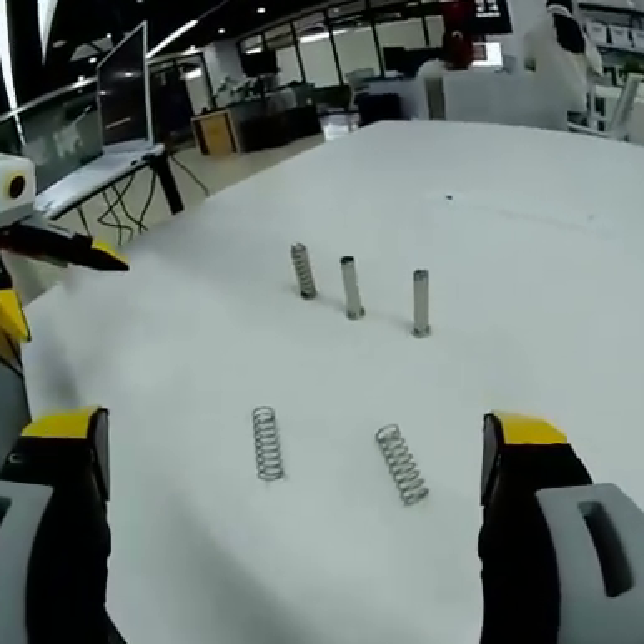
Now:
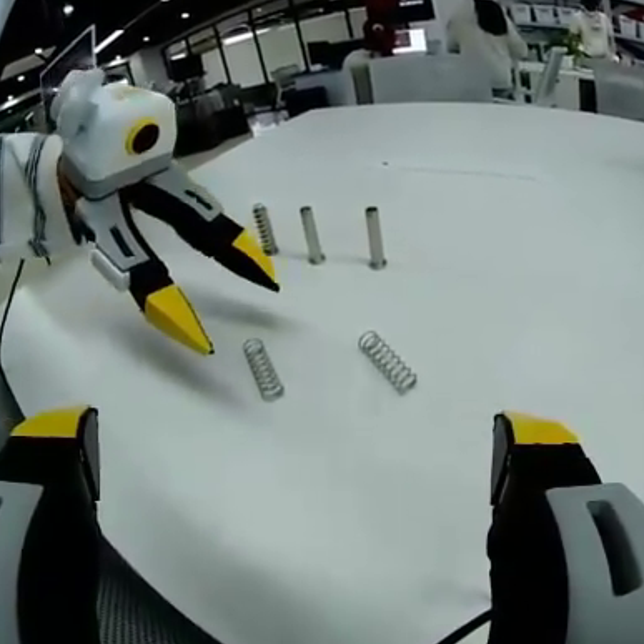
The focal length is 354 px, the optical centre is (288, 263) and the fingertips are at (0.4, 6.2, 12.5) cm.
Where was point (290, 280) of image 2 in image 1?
[321, 337]
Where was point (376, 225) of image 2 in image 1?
[424, 290]
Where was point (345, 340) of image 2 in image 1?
[365, 424]
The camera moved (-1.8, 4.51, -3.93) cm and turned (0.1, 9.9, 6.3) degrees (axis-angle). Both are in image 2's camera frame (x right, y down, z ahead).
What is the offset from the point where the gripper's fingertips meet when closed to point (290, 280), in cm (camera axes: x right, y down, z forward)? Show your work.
Same point in image 1: (321, 337)
Lens distortion: small
Corrected for the turn = (321, 337) rotated by (-0.1, -9.9, -6.3) degrees = (268, 337)
Parallax in y = 337 - 280 = 57 px
Pixels from centre = 337 - 263 = 74 px
Depth = (focal length × move down - pixels from centre × move ahead) / parallax = (354 × 4.51 - 74 × (-3.93)) / 57 = (1596.54 - (-290.82)) / 57 = 1887.36 / 57 = 33.1 cm
Right of the camera = (x - centre x) × depth / focal length = (290 - 288) × 33.1 / 354 = 0.2 cm
Down from the camera = (y - centre y) × depth / focal length = (280 - 263) × 33.1 / 354 = 1.6 cm
From the fingertips = (right, down, depth) - fingertips = (0.2, 1.6, 33.1) - (0.4, 6.2, 12.5) = (-0.2, -4.6, 20.6) cm
Between the fingers? no
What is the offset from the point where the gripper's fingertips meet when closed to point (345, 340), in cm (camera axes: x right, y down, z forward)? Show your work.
Same point in image 1: (365, 424)
Lens distortion: too large to triangulate
Depth ≈ 25.8 cm
Right of the camera = (x - centre x) × depth / focal length = (345 - 288) × 25.8 / 354 = 4.2 cm
Down from the camera = (y - centre y) × depth / focal length = (340 - 263) × 25.8 / 354 = 5.6 cm
From the fingertips = (right, down, depth) - fingertips = (4.2, 5.6, 25.8) - (0.4, 6.2, 12.5) = (3.8, -0.6, 13.3) cm
Between the fingers? no
